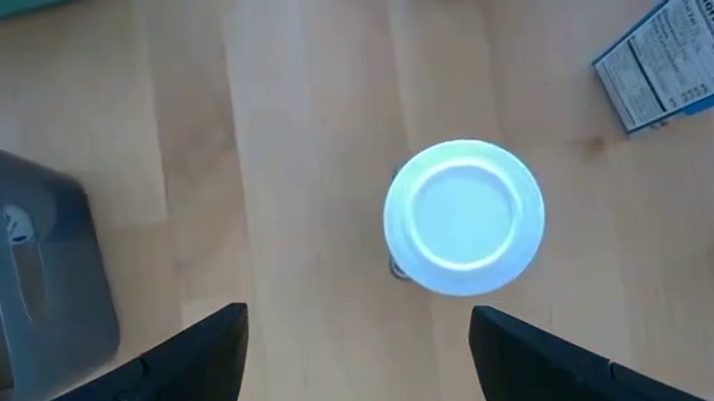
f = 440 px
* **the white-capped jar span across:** 4.4 centimeters
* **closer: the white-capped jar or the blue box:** the white-capped jar
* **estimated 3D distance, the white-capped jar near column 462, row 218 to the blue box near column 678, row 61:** 11.6 centimeters
